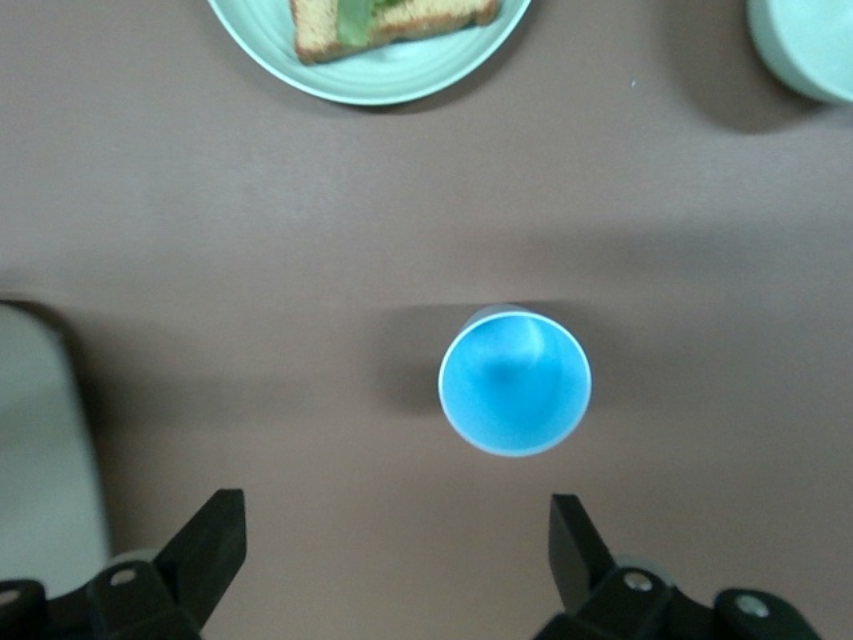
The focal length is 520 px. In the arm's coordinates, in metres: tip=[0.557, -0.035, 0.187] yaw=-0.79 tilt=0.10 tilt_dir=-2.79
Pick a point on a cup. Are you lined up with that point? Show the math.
Cup: pixel (513, 376)
Where the gripper would land: (426, 368)
Gap right in the picture: about 0.057 m
Gap up in the picture: about -0.006 m
Picture right, in the arm's axes = (cos(yaw), sin(yaw)) = (cos(-0.79), sin(-0.79)) = (0.704, -0.710)
Picture up, in the arm's axes = (-sin(yaw), cos(yaw)) = (0.710, 0.704)
Move = gap right * picture right + gap up * picture up = 0.057 * (0.704, -0.710) + (-0.006) * (0.710, 0.704) = (0.036, -0.045) m
Target = tip + move = (0.557, -0.035) + (0.036, -0.045) = (0.593, -0.080) m
Length of the move = sqrt(0.036^2 + (-0.045)^2) = 0.058 m
Lined up (within 0.02 m)? 0.058 >= 0.02, so no
